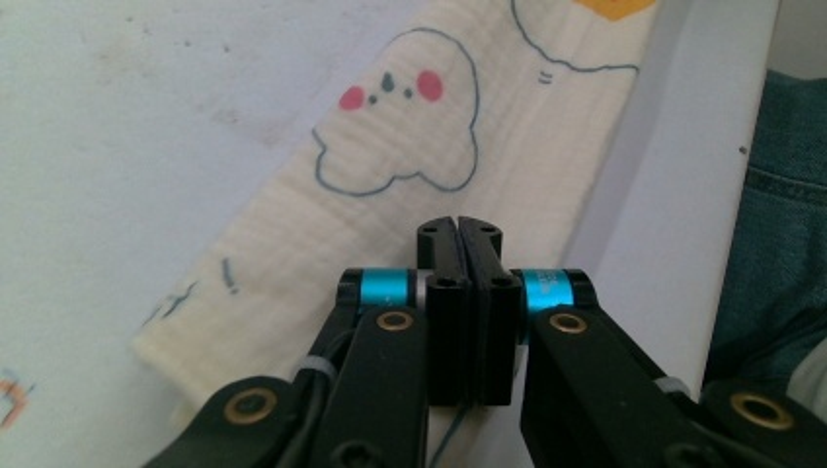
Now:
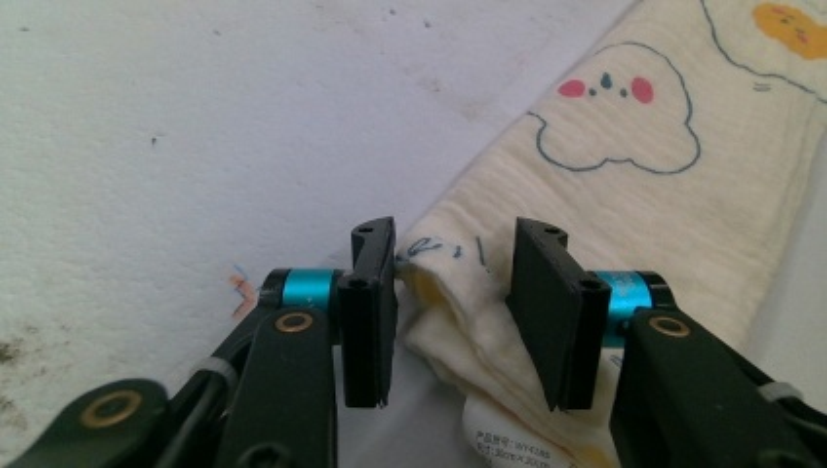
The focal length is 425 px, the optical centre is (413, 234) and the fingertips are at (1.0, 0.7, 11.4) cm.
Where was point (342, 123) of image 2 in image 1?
[128, 183]
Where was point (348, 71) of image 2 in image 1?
[135, 122]
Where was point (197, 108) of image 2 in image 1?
out of view
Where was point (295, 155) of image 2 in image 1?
[75, 230]
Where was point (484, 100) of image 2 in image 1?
[287, 120]
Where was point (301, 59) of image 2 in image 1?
[83, 121]
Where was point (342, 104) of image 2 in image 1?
[128, 161]
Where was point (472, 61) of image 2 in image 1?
[275, 78]
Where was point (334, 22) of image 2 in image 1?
[120, 70]
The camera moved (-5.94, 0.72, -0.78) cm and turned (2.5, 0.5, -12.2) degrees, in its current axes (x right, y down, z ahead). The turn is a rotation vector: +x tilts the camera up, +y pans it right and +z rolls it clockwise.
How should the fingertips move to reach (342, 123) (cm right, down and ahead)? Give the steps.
In image 1: (128, 183)
Lens distortion: small
With the camera's turn undone = (128, 183) rotated by (-2.5, -0.5, 12.2) degrees = (140, 142)
Parallax in x = 140 - 342 = -202 px
Pixels from centre = 140 - 413 = -273 px
Depth = (focal length * move right - pixels from centre * move ahead) / parallax = (425 * (-5.94) - (-273) * (-0.78)) / (-202) = (-2524.5 - 212.94) / (-202) = -2737.44 / (-202) = 13.6 cm
Right of the camera = (x - centre x) * depth / focal length = (342 - 413) * 13.6 / 425 = -2.3 cm
Down from the camera = (y - centre y) * depth / focal length = (123 - 234) * 13.6 / 425 = -3.6 cm
Offset = (right, down, depth) - fingertips = (-2.3, -3.6, 13.6) - (1.0, 0.7, 11.4) = (-3.3, -4.3, 2.2) cm
Is that point where the fingertips would close? no
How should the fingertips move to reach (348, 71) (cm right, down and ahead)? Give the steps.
In image 1: (135, 122)
Lens distortion: small
With the camera's turn undone = (135, 122) rotated by (-2.5, -0.5, 12.2) degrees = (161, 85)
Parallax in x = 161 - 348 = -187 px
Pixels from centre = 161 - 413 = -252 px
Depth = (focal length * move right - pixels from centre * move ahead) / parallax = (425 * (-5.94) - (-252) * (-0.78)) / (-187) = (-2524.5 - 196.56) / (-187) = -2721.06 / (-187) = 14.6 cm
Right of the camera = (x - centre x) * depth / focal length = (348 - 413) * 14.6 / 425 = -2.2 cm
Down from the camera = (y - centre y) * depth / focal length = (71 - 234) * 14.6 / 425 = -5.6 cm
Offset = (right, down, depth) - fingertips = (-2.2, -5.6, 14.6) - (1.0, 0.7, 11.4) = (-3.2, -6.3, 3.2) cm
Is that point where the fingertips would close? no
